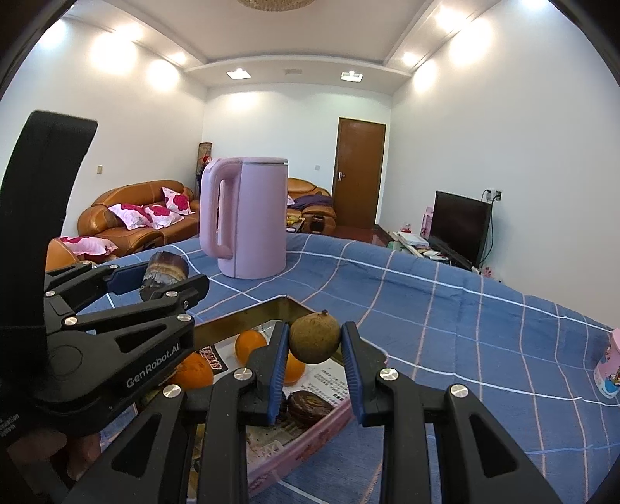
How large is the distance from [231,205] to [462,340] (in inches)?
16.22

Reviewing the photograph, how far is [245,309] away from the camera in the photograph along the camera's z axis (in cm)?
24.5

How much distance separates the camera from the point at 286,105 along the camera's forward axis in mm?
3592

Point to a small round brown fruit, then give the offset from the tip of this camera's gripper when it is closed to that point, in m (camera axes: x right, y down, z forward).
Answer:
(314, 337), offset (0.000, -0.004, -0.021)

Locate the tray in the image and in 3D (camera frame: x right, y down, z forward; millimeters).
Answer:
(310,437), at (-2, 109, 124)

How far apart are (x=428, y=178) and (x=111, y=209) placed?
336.7 centimetres

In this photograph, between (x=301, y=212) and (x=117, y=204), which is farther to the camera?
(x=301, y=212)

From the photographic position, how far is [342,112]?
11.918 ft

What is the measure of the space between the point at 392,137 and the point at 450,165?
2166mm

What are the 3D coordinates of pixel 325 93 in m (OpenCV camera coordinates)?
(0.240, -3.164, 3.510)

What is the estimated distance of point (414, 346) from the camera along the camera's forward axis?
0.897 ft

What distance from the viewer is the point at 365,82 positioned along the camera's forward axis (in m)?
3.123

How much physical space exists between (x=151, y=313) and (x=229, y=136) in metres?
4.658

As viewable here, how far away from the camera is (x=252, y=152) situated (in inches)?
153.22

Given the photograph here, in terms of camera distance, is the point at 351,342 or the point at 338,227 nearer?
the point at 351,342

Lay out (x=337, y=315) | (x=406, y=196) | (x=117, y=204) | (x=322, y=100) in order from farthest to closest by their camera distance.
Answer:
1. (x=322, y=100)
2. (x=406, y=196)
3. (x=117, y=204)
4. (x=337, y=315)

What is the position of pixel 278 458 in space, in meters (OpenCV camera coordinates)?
(-0.020, 0.111, 0.104)

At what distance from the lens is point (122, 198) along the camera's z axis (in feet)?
6.019

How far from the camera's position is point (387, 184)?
392.9 centimetres
